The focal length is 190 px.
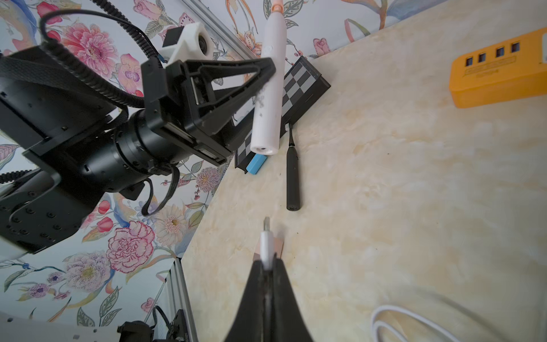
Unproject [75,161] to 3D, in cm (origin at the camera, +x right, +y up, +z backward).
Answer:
(-16.7, 0.2, -16.7)

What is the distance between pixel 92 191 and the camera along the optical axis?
0.579 feet

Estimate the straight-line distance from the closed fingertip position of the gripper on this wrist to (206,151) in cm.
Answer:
11.8

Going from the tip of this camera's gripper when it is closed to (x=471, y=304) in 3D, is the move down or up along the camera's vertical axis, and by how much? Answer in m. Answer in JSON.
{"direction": "down", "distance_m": 0.059}

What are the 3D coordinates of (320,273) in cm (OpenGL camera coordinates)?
(7.4, -14.2, -26.7)

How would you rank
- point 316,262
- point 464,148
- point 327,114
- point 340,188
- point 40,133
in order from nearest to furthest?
point 40,133, point 464,148, point 316,262, point 340,188, point 327,114

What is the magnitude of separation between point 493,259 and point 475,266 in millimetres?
14

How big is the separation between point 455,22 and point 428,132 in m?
0.172

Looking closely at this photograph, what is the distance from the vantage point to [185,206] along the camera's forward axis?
69.5cm

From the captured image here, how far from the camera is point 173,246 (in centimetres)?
68.7

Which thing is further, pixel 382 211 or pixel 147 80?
pixel 382 211

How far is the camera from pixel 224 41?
676mm

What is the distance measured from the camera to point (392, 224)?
0.227 meters

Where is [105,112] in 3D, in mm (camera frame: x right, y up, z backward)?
(-137, 41, -162)

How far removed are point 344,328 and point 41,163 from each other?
32.6 centimetres

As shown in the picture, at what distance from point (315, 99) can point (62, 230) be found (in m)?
0.445

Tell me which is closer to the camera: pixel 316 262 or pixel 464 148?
pixel 464 148

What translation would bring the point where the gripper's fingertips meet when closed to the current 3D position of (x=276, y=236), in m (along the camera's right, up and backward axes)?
(0.017, -0.077, -0.266)

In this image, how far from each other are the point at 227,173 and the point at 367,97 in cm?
47.2

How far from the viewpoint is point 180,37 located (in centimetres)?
19.8

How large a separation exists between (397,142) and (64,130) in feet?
1.172

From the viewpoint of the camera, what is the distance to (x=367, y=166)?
28.4 cm

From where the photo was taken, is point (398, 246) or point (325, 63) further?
point (325, 63)

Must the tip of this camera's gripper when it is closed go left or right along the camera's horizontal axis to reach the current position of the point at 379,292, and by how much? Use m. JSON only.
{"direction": "right", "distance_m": 0.122}

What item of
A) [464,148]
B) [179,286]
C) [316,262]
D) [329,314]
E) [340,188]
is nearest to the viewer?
[464,148]

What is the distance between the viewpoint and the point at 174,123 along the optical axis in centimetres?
14.3

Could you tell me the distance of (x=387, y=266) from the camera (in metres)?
0.214
